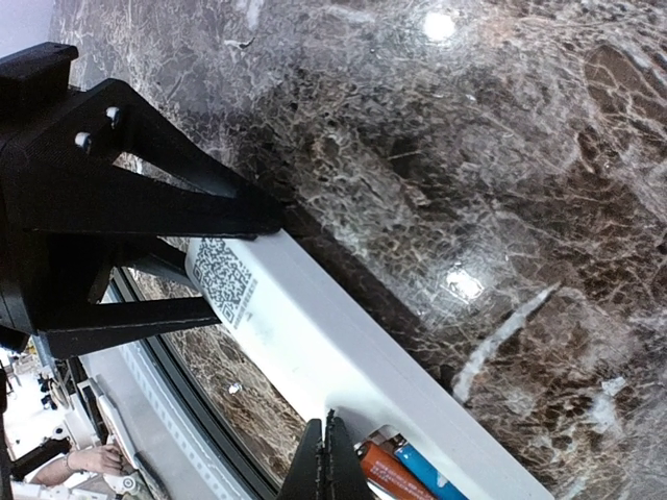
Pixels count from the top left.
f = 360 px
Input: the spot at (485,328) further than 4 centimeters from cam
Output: Yes.
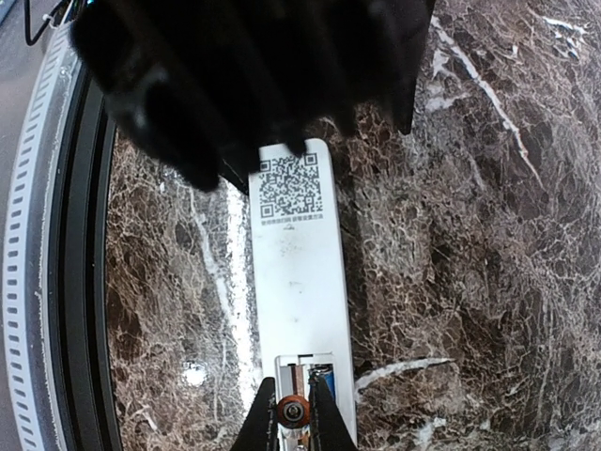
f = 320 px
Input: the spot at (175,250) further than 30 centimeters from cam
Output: No.
